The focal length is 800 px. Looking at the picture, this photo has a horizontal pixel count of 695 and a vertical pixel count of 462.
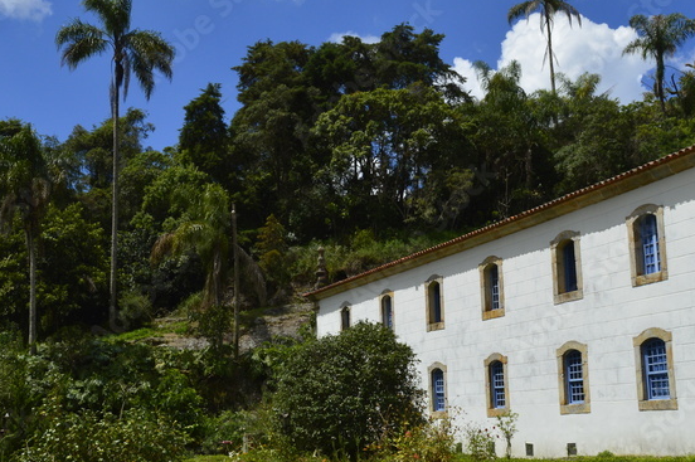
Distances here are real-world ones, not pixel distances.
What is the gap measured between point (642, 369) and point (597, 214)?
3923 millimetres

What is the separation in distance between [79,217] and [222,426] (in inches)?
591

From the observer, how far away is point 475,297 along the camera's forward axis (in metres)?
24.0

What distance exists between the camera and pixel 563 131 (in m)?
46.6

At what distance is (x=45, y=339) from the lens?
31555 mm

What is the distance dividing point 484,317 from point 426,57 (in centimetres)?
2975

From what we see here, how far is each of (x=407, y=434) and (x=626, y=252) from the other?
847 cm

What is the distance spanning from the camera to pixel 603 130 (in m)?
40.0

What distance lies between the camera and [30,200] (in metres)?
29.2

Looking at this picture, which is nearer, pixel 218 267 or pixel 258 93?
pixel 218 267

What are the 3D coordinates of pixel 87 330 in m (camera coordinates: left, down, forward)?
(11.02, 4.20, 33.08)

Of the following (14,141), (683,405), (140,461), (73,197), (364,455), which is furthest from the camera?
(73,197)

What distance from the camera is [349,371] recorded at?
2185 cm

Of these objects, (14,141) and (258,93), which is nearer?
(14,141)

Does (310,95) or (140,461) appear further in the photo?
(310,95)

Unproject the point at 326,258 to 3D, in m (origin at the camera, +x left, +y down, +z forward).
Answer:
(1.05, 1.35, 38.91)

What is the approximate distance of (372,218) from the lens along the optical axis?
42910 mm

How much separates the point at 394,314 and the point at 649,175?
1169 cm

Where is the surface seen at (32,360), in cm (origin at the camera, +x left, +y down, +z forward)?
(1142, 468, 2805)

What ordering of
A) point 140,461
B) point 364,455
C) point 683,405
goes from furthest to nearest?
1. point 364,455
2. point 683,405
3. point 140,461

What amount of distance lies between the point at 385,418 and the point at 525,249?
5904mm

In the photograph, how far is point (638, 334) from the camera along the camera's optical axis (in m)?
18.4

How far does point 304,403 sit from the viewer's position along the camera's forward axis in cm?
2139
